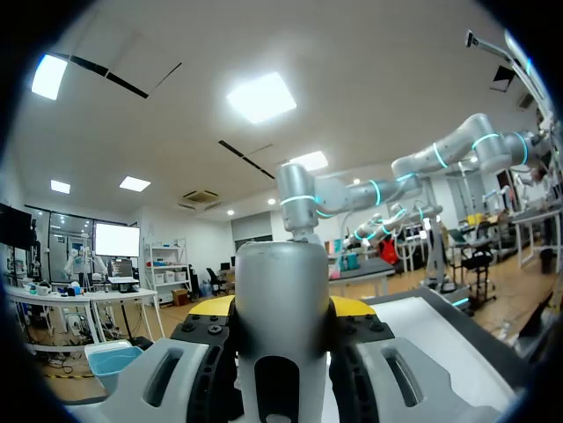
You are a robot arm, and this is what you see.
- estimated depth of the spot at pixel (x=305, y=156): 3.1 m
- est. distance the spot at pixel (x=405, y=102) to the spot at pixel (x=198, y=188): 4.1 m
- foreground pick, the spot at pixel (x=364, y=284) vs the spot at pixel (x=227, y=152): the spot at pixel (x=227, y=152)
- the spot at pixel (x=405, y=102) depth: 1.8 m
